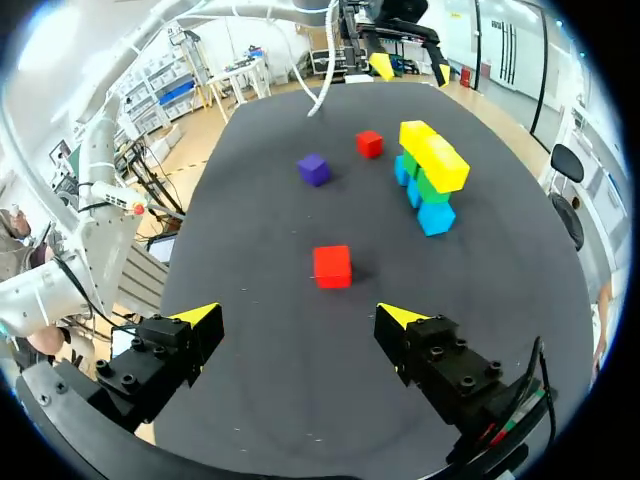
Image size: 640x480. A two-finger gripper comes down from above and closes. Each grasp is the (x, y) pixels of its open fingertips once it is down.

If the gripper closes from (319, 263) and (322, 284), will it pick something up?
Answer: No

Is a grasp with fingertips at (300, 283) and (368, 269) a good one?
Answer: Yes

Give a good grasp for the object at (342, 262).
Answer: [[307, 274], [360, 269]]

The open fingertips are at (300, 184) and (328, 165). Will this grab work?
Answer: Yes

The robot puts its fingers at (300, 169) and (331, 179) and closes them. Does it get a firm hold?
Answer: Yes

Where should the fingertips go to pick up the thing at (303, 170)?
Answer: [[301, 185], [330, 167]]

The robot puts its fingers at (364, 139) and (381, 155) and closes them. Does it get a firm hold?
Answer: Yes

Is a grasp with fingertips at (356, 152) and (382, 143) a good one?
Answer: No

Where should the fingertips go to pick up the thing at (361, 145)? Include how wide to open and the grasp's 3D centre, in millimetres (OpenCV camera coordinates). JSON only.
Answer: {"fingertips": [[343, 146], [395, 151]], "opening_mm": 83, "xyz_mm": [99, -134, 306]}

